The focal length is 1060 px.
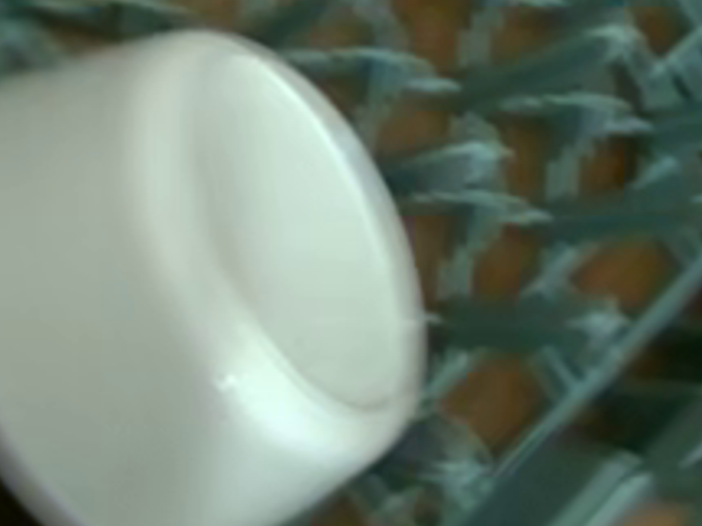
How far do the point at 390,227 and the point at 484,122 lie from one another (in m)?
0.115

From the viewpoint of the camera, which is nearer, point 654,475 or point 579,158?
point 654,475

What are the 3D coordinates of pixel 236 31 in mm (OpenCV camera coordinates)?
(-35, -72, 321)

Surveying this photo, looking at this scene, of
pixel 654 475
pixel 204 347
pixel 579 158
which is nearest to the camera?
pixel 204 347

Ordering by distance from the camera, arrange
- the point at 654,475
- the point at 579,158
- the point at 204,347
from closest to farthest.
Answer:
the point at 204,347 → the point at 654,475 → the point at 579,158

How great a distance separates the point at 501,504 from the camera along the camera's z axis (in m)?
0.328

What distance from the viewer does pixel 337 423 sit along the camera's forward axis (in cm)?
21.9

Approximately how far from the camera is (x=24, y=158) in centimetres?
20.9

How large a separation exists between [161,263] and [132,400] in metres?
0.027

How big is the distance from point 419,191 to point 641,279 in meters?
0.092

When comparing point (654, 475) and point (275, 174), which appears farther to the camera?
point (654, 475)

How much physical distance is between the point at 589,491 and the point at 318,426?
119mm

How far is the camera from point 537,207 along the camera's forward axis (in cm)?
35.4

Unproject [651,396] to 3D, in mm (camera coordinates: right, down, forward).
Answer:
(91, 40, 332)

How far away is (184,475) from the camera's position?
0.704 ft

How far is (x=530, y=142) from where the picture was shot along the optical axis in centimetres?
35.9

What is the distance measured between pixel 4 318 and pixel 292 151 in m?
0.071

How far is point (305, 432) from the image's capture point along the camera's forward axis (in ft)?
0.708

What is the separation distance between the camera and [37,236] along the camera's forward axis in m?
0.206

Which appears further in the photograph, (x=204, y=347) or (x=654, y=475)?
(x=654, y=475)

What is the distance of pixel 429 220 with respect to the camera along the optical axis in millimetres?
340

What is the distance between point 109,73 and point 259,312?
0.059m

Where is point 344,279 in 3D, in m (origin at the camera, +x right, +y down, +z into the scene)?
(-0.002, 0.003, 0.235)
